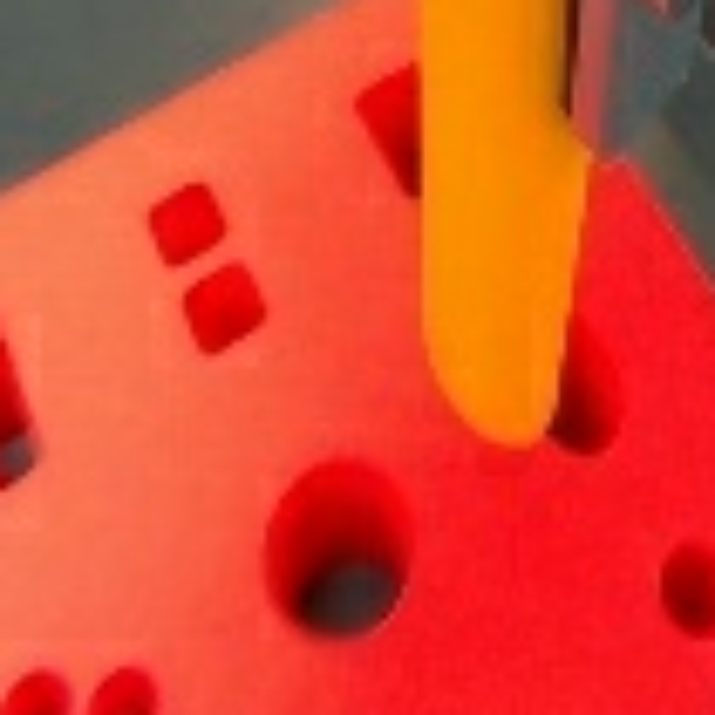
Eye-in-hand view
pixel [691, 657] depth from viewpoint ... 25.3 cm
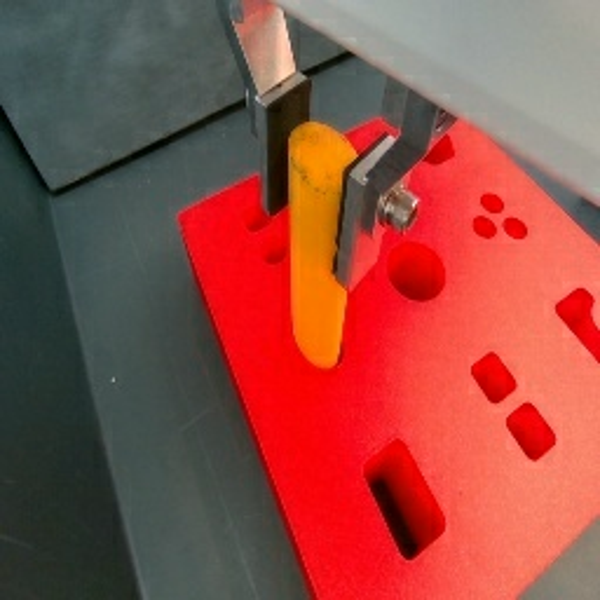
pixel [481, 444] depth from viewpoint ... 17.9 cm
